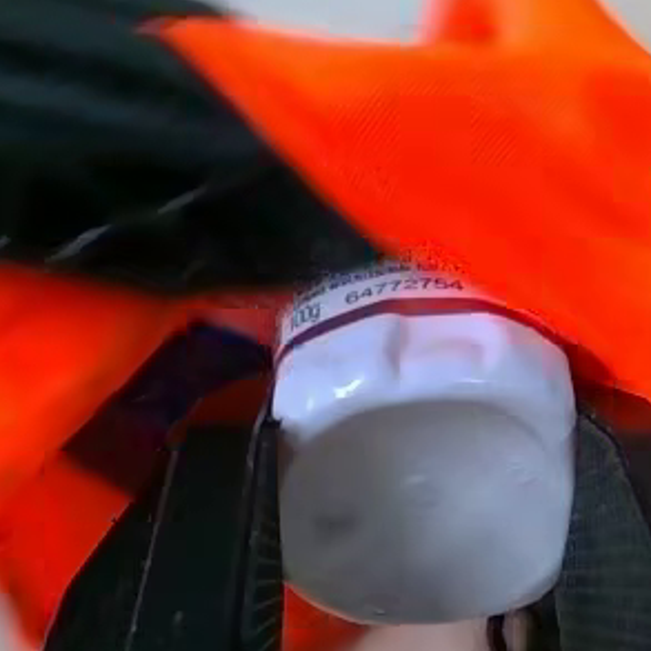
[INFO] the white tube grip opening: 2.6 cm
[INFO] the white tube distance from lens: 8.0 cm
